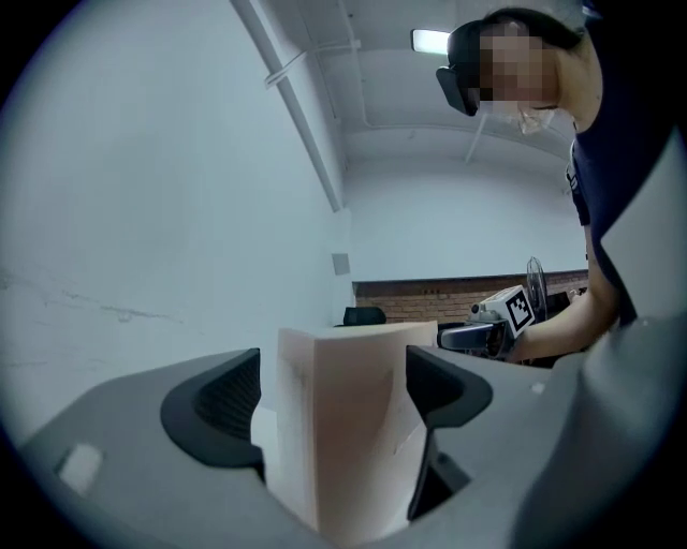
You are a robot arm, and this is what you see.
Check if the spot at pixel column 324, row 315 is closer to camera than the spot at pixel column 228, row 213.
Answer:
No.
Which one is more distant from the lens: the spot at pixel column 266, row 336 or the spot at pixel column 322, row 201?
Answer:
The spot at pixel column 322, row 201.
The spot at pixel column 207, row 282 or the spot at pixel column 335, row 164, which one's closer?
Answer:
The spot at pixel column 207, row 282.
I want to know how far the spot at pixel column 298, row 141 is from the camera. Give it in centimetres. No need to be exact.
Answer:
85 cm.
